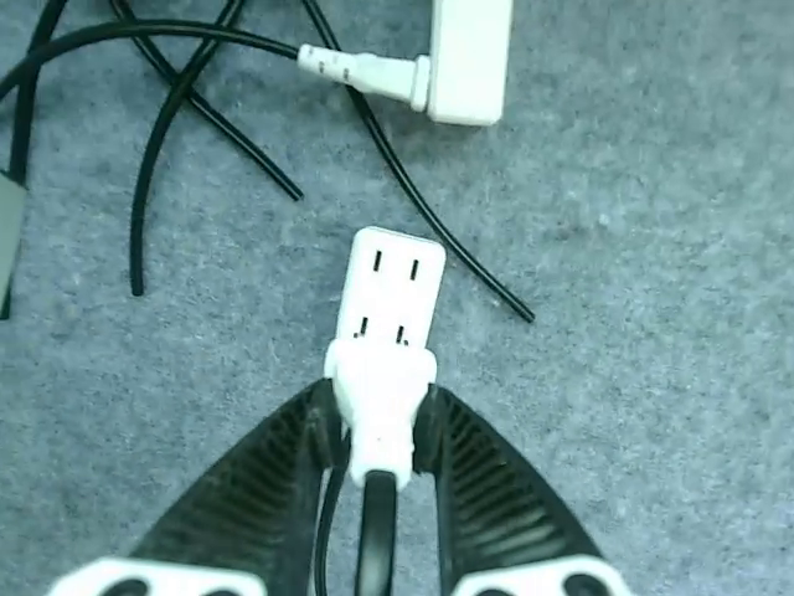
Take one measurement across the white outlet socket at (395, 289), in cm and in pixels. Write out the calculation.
Physical span ≈ 2.9 cm
Endpoints: (346, 279), (437, 298)
Span in the image = √((437 - 346)² + (298 - 279)²) = 93 px
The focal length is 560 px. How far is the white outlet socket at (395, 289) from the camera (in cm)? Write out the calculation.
Depth = focal length × physical span / span in the image = 560 × 2.9 / 93 = 17.5 cm
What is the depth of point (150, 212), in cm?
19.5
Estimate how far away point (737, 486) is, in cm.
20.4
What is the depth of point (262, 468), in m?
0.10
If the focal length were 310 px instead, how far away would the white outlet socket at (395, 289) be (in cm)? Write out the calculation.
Depth = focal length × physical span / span in the image = 310 × 2.9 / 93 = 9.7 cm
